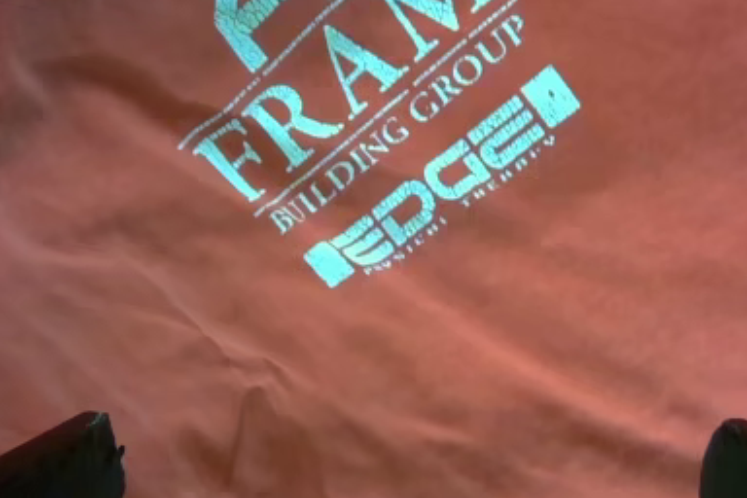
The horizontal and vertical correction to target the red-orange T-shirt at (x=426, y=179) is 0.4 cm to the right and 0.2 cm up.
